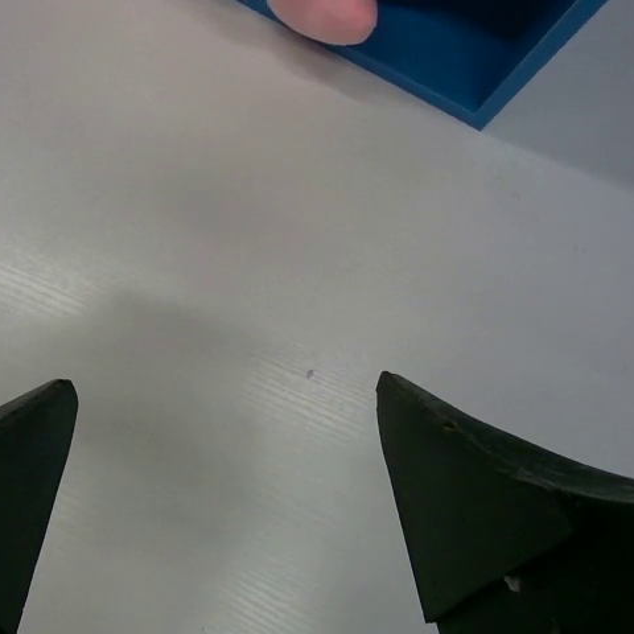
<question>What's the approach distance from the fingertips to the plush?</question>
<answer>26.5 cm</answer>
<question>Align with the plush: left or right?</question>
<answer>right</answer>
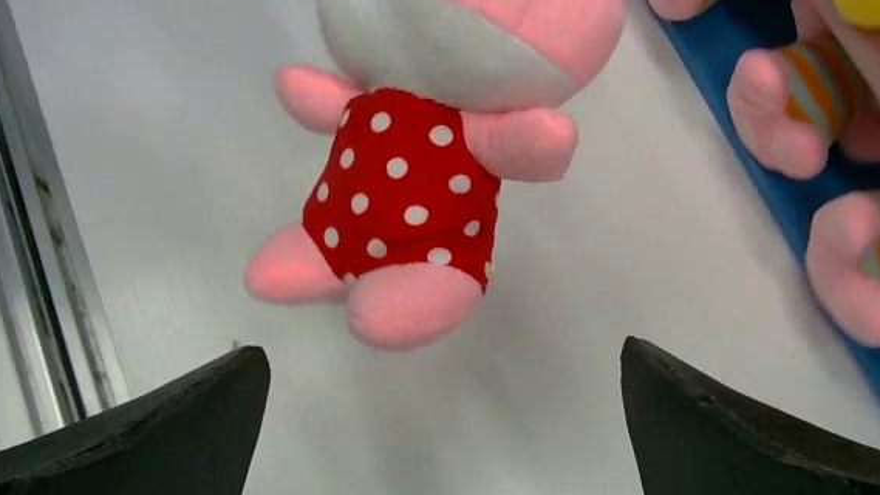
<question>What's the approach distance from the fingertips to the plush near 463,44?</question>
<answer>11.8 cm</answer>
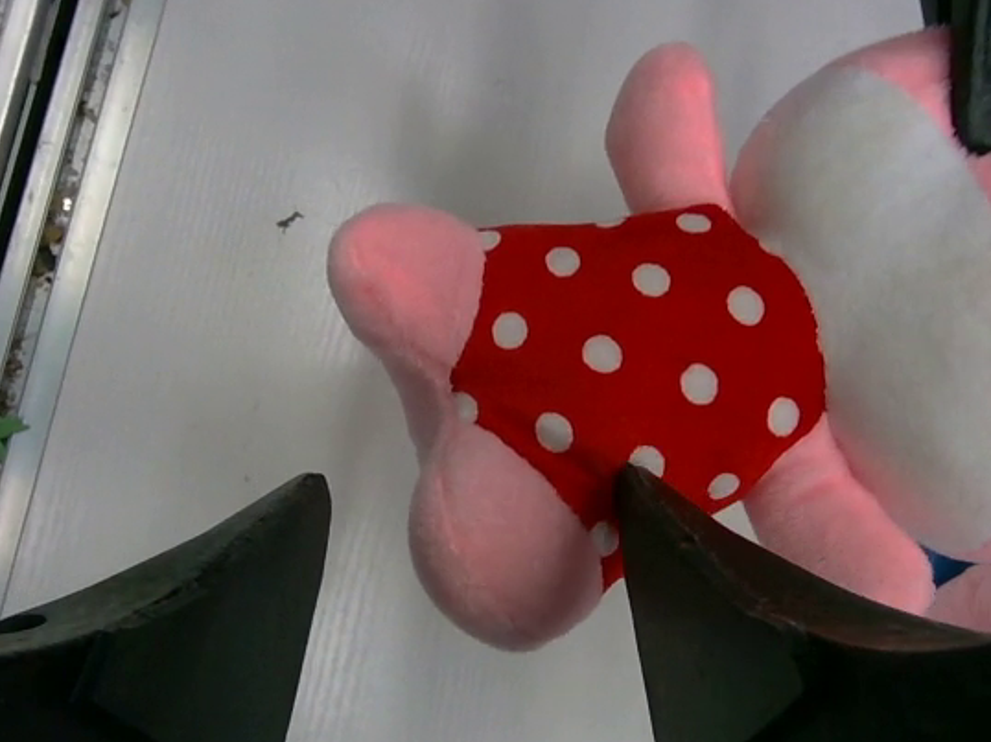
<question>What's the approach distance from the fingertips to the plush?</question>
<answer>2.7 cm</answer>
